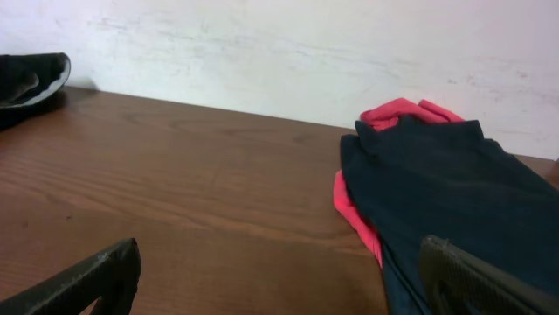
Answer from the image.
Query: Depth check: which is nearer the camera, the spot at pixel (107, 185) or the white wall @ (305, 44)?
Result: The spot at pixel (107, 185).
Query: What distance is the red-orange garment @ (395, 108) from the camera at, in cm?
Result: 55.8 cm.
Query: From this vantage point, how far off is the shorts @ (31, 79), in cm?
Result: 52.2 cm.
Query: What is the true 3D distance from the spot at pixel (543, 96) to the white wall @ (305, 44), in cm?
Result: 47.0 cm.
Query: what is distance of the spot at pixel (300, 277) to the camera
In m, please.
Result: 0.283 m.
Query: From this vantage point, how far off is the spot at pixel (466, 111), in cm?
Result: 57.1 cm.
